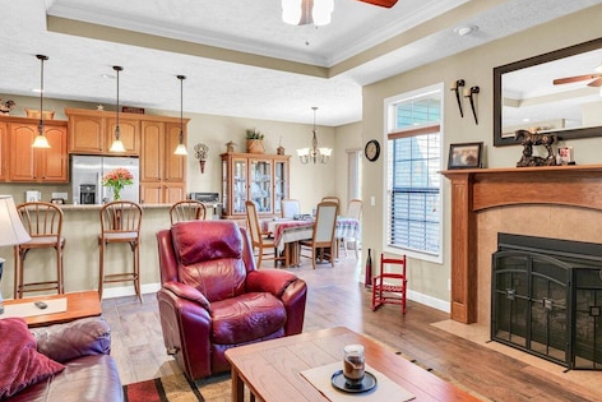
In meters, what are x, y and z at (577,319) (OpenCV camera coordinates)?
(1.98, 0.85, 2.92)

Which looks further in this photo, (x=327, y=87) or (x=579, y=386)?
(x=327, y=87)

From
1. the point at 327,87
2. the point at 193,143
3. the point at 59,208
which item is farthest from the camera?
the point at 193,143

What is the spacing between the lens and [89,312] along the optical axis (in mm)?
2509

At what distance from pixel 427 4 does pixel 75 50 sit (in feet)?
11.3

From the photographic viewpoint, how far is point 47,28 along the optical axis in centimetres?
376

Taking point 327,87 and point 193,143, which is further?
point 193,143

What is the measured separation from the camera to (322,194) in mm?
9301

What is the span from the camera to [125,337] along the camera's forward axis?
3.65 metres

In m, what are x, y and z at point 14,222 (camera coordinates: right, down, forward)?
(-1.55, 0.11, 2.36)

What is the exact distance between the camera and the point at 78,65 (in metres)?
4.84

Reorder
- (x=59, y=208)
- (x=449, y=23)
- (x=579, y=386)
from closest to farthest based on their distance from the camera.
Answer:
(x=579, y=386) → (x=449, y=23) → (x=59, y=208)

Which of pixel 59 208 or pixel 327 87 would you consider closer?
pixel 59 208

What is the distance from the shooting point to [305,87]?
18.4ft

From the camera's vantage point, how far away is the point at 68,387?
1.76 meters

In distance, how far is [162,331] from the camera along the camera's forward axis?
344cm

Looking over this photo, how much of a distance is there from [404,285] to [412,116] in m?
1.92

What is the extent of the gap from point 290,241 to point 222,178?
2.38m

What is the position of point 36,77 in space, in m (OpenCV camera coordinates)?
(-3.37, -1.59, 5.48)

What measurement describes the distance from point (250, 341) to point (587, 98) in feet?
9.83

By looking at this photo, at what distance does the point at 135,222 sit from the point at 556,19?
4.67 m

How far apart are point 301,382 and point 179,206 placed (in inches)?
139

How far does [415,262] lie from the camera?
462cm
